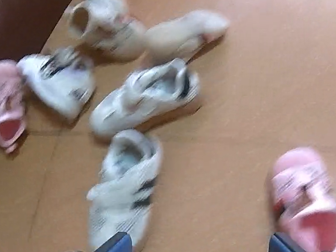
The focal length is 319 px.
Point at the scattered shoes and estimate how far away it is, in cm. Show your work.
Location: (123, 185)
Edge pixels: (93, 185), (151, 198)
Apparent span = √((151 − 93)² + (198 − 185)²) = 59 px
Physical span ≈ 7.0 cm
Distance from the camera = focal length × physical span ÷ apparent span = 319 × 7.0 ÷ 59 = 37.8 cm
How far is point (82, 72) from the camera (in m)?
0.437
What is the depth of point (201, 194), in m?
0.384
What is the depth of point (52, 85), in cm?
42.1
